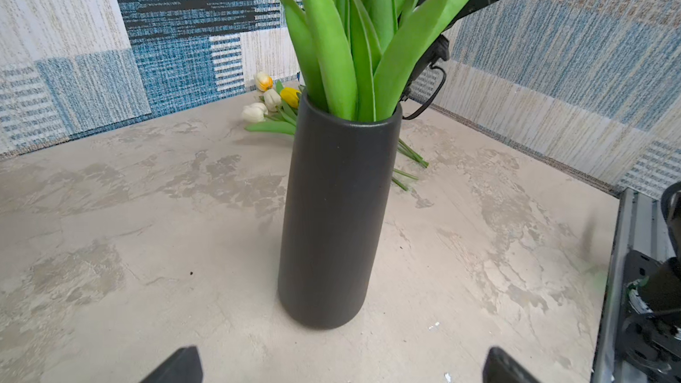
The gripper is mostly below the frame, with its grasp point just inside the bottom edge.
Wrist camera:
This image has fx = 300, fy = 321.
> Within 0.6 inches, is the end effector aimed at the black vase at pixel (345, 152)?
No
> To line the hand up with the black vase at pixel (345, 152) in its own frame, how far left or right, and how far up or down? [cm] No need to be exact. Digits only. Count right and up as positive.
(1, 3)
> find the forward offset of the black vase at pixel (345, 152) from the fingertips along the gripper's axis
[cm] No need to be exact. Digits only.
11
